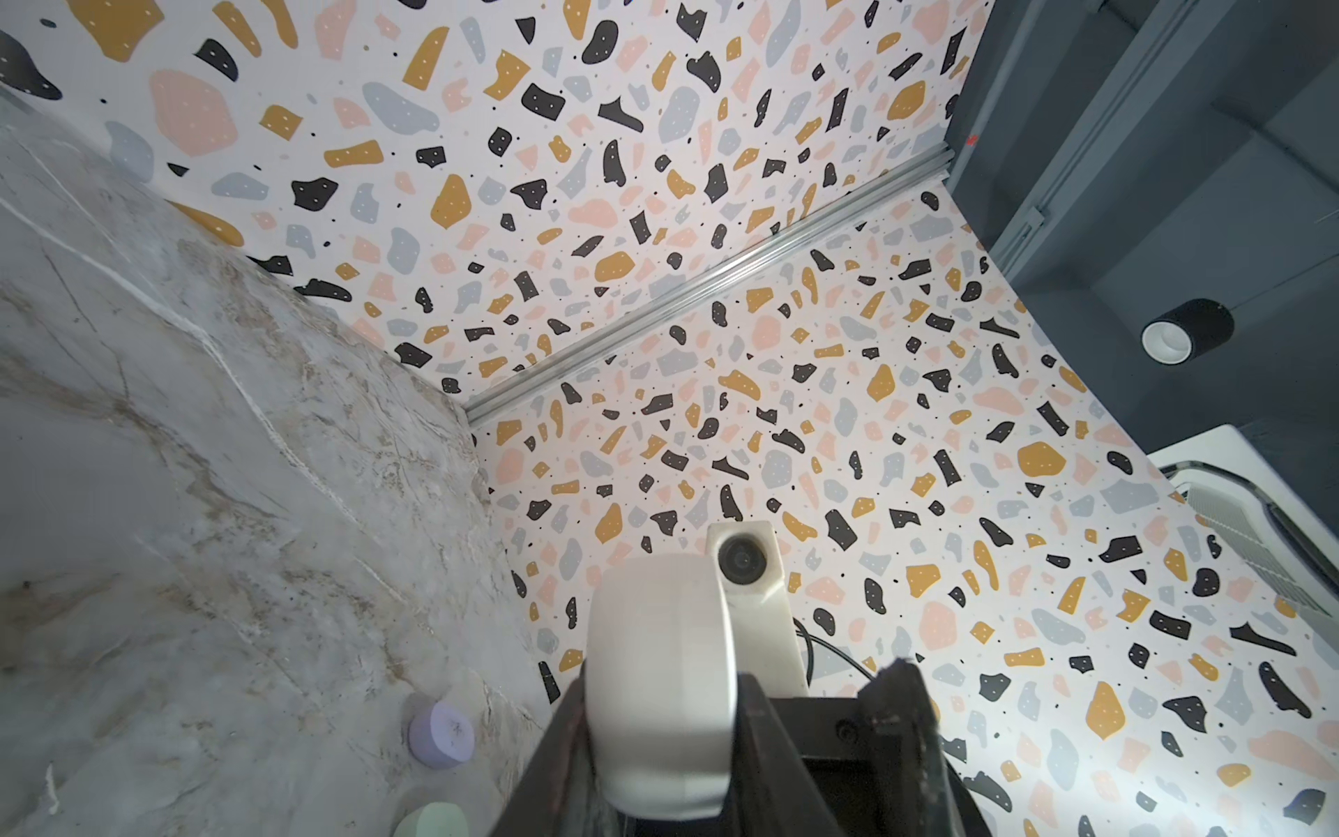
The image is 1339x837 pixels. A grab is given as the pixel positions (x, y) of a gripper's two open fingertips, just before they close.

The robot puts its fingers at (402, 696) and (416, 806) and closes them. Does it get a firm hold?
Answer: No

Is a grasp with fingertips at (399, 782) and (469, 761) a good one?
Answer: No

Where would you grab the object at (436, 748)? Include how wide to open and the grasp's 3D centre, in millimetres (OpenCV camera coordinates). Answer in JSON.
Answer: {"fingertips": [[426, 693], [442, 795]], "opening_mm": 75, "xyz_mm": [-193, 239, 399]}

